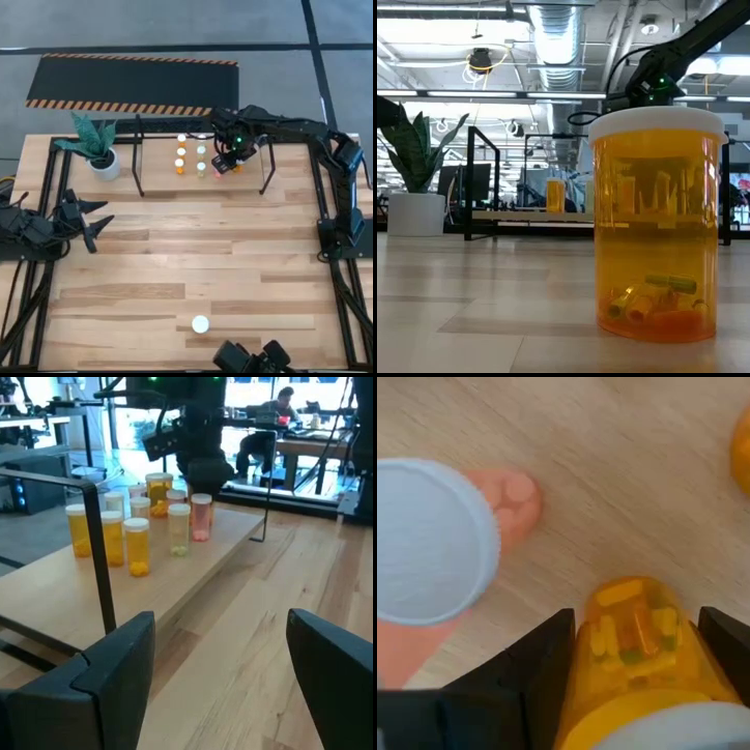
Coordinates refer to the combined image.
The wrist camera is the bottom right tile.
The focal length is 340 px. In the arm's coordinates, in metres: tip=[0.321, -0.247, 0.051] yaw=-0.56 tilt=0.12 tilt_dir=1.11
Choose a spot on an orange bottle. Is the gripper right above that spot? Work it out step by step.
Orange bottle: pixel (633, 635)
Where the gripper would land: (636, 622)
Offset right in the picture ~ -0.003 m
Offset up in the picture ~ 0.007 m (as if seen from straight overhead; perspective puts the point's pixel below the landing spot)
Picture right, in the arm's axes = (cos(yaw), sin(yaw)) = (cos(-0.56), sin(-0.56)) = (0.847, -0.531)
Picture up, in the arm's axes = (-sin(yaw), cos(yaw)) = (0.531, 0.847)
Move = offset right * picture right + offset up * picture up = -0.003 * (0.847, -0.531) + 0.007 * (0.531, 0.847) = (0.001, 0.008) m
Target = tip + move = (0.321, -0.247) + (0.001, 0.008) = (0.322, -0.239) m
Distance to move = sqrt(0.001**2 + 0.008**2) = 0.008 m
Lined up (within 0.02 m)? 0.008 < 0.02, so yes
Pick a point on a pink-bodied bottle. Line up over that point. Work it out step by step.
Pink-bodied bottle: pixel (414, 547)
Where the gripper would land: (636, 622)
Offset right in the picture ~ -0.041 m
Offset up in the picture ~ 0.034 m
Picture right, in the arm's axes = (cos(yaw), sin(yaw)) = (cos(-0.56), sin(-0.56)) = (0.847, -0.531)
Picture up, in the arm's axes = (-sin(yaw), cos(yaw)) = (0.531, 0.847)
Move = offset right * picture right + offset up * picture up = -0.041 * (0.847, -0.531) + 0.034 * (0.531, 0.847) = (-0.017, 0.051) m
Target = tip + move = (0.321, -0.247) + (-0.017, 0.051) = (0.304, -0.196) m
Distance to move = sqrt((-0.017)**2 + 0.051**2) = 0.054 m
Lined up to begin with (within 0.02 m)? 0.054 >= 0.02, so no
